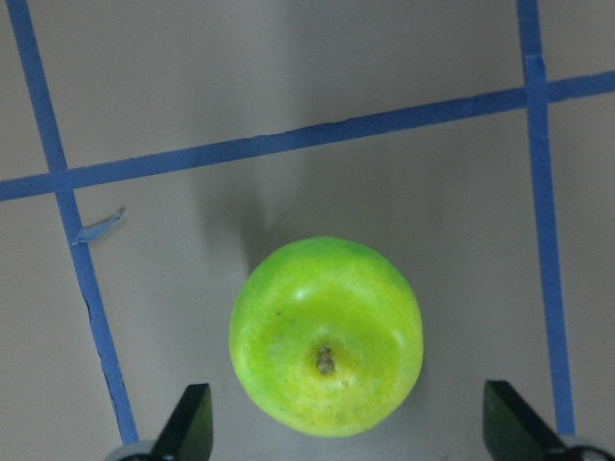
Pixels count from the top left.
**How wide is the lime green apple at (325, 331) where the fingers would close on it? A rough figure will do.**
~0.08 m.

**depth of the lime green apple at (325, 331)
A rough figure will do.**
~0.17 m.

